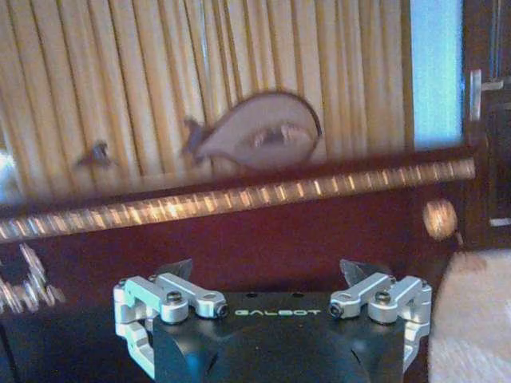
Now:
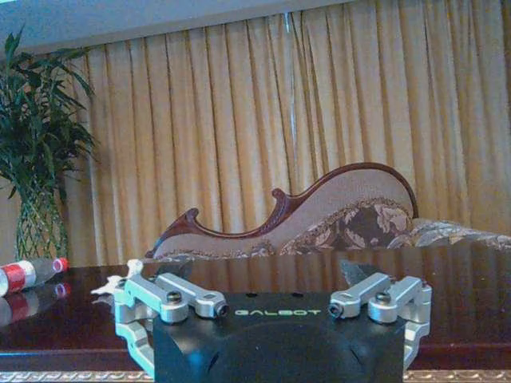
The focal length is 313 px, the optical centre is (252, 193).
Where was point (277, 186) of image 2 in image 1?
[192, 118]
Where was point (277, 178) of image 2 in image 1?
[191, 109]
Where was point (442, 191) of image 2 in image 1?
[345, 120]
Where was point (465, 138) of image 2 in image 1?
[366, 70]
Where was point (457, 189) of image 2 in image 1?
[357, 118]
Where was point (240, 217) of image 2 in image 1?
[156, 151]
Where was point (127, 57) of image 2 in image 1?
out of view
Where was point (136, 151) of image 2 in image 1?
[25, 78]
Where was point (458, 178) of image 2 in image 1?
[359, 108]
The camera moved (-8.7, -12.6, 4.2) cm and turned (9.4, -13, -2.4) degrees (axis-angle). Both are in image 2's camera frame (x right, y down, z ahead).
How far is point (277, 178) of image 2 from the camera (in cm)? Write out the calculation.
Match in image 1: (191, 109)
Lens distortion: small
Corrected for the turn = (191, 109) rotated by (-9.4, 13, 2.4) degrees = (266, 162)
Parallax in y = 162 - 178 = -16 px
Pixels from centre = 162 - 193 = -31 px
Depth = (focal length · move down - pixels from centre · move ahead) / parallax = (313 · (-12.6) - (-31) · 4.2) / (-16) = (-3943.8 - (-130.2)) / (-16) = -3813.6 / (-16) = 238.3 cm
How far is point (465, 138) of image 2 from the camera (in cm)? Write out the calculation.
Match in image 1: (366, 70)
Lens distortion: small
Corrected for the turn = (366, 70) rotated by (-9.4, 13, 2.4) degrees = (451, 122)
Parallax in y = 122 - 138 = -16 px
Pixels from centre = 122 - 193 = -71 px
Depth = (focal length · move down - pixels from centre · move ahead) / parallax = (313 · (-12.6) - (-71) · 4.2) / (-16) = (-3943.8 - (-298.2)) / (-16) = -3645.6 / (-16) = 227.8 cm
